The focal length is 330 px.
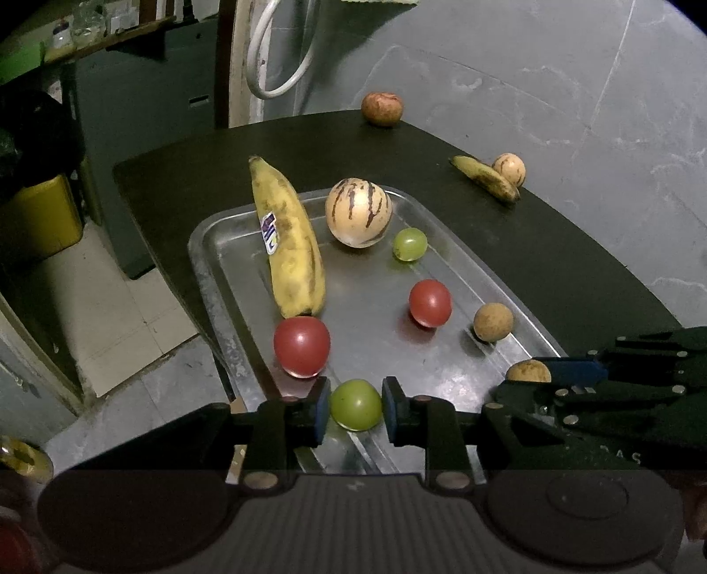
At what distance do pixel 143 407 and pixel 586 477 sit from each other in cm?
107.4

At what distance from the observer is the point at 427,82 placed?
46.2 centimetres

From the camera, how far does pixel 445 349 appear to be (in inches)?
8.39

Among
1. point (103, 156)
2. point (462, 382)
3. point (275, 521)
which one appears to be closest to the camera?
point (275, 521)

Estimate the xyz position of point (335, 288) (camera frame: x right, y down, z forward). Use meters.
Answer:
(-0.016, -0.013, 0.229)

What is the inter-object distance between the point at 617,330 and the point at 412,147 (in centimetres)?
37.0

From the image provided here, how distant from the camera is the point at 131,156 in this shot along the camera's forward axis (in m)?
0.772

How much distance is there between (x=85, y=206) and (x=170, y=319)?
91.2cm

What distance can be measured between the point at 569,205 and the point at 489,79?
0.759 feet

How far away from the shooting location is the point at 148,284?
1083 mm

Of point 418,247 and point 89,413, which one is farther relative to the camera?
point 89,413

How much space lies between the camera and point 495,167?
40.7 centimetres

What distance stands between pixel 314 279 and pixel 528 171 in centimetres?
42.5

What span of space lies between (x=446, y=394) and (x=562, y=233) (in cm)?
32.7

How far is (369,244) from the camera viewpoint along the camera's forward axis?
0.796ft

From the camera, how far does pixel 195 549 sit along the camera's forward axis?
35 millimetres

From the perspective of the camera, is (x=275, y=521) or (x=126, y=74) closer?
(x=275, y=521)

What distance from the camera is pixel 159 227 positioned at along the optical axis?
0.772 feet

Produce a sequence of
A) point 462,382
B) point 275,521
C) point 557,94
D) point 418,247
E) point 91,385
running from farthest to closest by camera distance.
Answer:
point 91,385 → point 557,94 → point 418,247 → point 462,382 → point 275,521

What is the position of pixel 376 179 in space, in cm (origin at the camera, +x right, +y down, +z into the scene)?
(1.9, -14.2, 34.7)

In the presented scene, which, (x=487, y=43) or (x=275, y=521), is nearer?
(x=275, y=521)

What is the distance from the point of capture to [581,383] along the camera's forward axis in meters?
0.164

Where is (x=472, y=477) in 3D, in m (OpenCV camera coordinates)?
(0.024, 0.037, 0.060)
